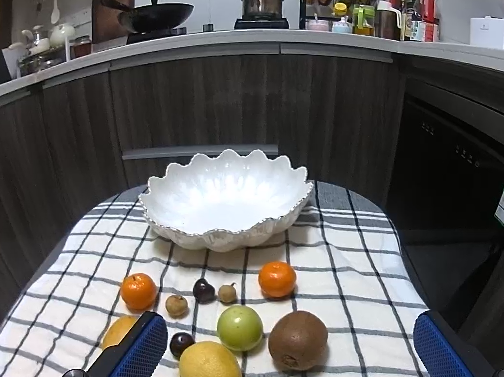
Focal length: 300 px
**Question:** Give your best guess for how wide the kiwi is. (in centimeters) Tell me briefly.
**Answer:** Best guess: 5.4 centimetres.

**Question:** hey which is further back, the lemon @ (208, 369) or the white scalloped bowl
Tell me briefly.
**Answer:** The white scalloped bowl, by depth.

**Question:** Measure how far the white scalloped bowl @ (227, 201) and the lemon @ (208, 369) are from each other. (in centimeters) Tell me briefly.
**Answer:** Somewhere around 37.9 centimetres.

